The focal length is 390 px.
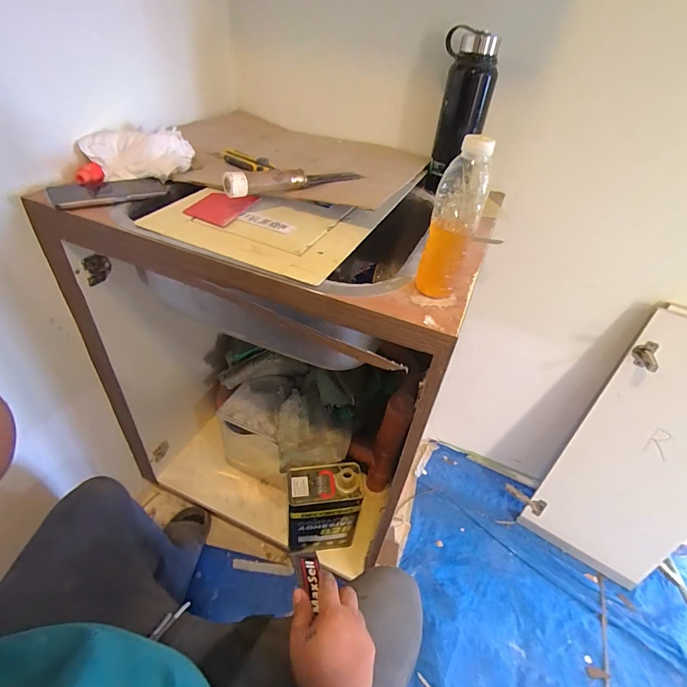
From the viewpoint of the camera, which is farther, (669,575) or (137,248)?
(669,575)

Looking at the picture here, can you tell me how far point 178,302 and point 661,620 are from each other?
1.400 meters

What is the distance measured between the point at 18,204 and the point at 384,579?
32.01 inches

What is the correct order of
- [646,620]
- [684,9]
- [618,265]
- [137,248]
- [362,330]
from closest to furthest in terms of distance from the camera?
1. [362,330]
2. [137,248]
3. [684,9]
4. [618,265]
5. [646,620]

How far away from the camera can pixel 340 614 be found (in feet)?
1.450

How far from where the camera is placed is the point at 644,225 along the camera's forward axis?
2.678 feet

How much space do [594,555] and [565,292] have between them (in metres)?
0.746

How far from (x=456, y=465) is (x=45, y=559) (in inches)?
44.20

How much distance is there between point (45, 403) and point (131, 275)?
12.61 inches

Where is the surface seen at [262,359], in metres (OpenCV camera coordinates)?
(-0.212, 0.043, 1.012)

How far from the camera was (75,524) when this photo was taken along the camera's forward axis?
58.6 centimetres

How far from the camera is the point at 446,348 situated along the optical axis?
44.2 cm

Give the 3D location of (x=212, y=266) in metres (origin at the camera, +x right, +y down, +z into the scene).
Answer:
(-0.174, -0.103, 0.517)

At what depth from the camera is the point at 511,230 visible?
0.934 m

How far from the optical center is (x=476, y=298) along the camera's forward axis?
1019 mm

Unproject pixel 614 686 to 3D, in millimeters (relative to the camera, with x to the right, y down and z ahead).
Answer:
(638, 807, 898)

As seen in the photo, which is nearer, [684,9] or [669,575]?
[684,9]

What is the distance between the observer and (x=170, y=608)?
491 millimetres

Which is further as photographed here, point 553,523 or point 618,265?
point 553,523

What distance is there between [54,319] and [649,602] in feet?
5.164

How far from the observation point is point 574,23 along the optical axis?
68.8 cm

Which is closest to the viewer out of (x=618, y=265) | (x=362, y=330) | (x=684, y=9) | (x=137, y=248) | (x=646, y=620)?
(x=362, y=330)

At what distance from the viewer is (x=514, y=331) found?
1003 millimetres
